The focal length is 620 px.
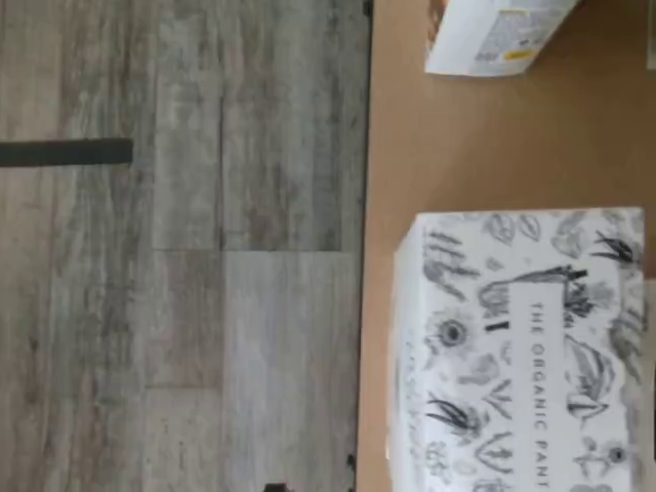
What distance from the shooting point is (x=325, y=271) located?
436 millimetres

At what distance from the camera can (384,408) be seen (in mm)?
352

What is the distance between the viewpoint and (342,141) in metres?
0.44

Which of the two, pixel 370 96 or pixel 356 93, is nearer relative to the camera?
pixel 370 96

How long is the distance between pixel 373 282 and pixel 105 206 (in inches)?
8.31

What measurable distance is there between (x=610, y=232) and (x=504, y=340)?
4.2 cm

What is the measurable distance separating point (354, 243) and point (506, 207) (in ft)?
0.38

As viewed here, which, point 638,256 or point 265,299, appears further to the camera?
point 265,299

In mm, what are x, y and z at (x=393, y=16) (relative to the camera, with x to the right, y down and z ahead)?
(34, -143, 370)

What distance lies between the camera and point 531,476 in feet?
0.55

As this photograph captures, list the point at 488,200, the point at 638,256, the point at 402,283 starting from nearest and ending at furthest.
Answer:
the point at 638,256
the point at 402,283
the point at 488,200

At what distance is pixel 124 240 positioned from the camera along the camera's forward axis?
44.1cm

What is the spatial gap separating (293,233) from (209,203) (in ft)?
0.21

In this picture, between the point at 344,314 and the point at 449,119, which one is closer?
the point at 449,119

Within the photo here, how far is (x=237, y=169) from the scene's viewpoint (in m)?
0.44

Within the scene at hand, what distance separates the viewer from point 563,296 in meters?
0.17

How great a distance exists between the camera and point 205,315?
43.6 centimetres

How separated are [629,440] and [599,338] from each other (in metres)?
0.03

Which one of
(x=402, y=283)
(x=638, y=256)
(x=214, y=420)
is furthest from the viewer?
(x=214, y=420)

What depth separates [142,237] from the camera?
44.1cm

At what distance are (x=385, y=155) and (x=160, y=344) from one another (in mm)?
208

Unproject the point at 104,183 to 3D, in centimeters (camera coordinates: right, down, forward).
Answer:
(-16.7, -5.2, 44.5)

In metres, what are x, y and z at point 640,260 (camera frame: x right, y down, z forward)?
(0.085, 0.001, 0.174)
